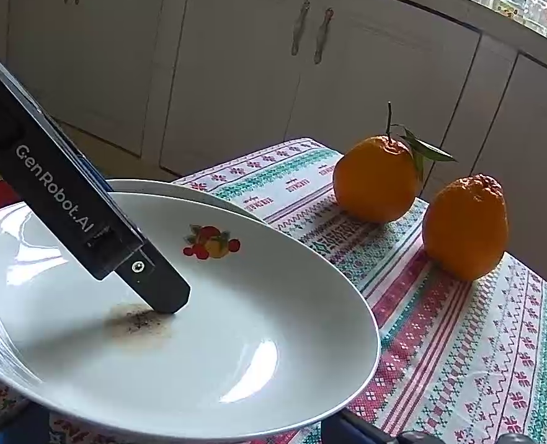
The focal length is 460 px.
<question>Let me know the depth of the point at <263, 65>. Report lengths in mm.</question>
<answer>1145 millimeters.</answer>
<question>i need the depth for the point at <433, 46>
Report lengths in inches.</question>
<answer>37.0 inches.</answer>
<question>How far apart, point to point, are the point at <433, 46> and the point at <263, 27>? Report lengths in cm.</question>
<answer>42.0 centimeters.</answer>
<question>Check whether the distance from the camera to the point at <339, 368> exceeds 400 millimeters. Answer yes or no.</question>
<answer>No.</answer>
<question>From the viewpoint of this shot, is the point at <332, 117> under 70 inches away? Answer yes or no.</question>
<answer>Yes.</answer>
